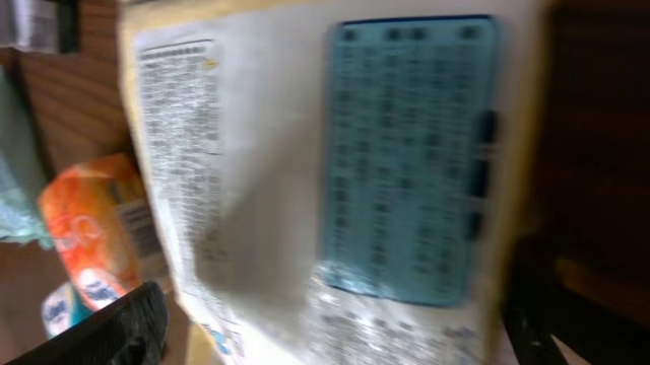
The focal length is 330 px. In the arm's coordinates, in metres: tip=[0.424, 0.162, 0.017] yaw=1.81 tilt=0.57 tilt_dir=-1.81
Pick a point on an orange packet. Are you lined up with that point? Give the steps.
Orange packet: at (93, 204)
Spot straight below the gripper: (321, 301)
Gap right in the picture ≈ -0.124 m
Gap up in the picture ≈ 0.013 m
Picture right, in the arm's axes = (cos(yaw), sin(yaw)) = (cos(1.81), sin(1.81)) = (-0.237, 0.972)
Picture up, in the arm's axes = (-sin(yaw), cos(yaw)) = (-0.972, -0.237)
Move = gap right × picture right + gap up × picture up = -0.124 × (-0.237, 0.972) + 0.013 × (-0.972, -0.237) = (0.017, -0.124) m
Target = tip + move = (0.424, 0.162) + (0.017, -0.124) = (0.441, 0.038) m
Length of the move = √(0.017² + (-0.124)²) = 0.125 m
Lined up (within 0.02 m)? 0.125 ≥ 0.02, so no
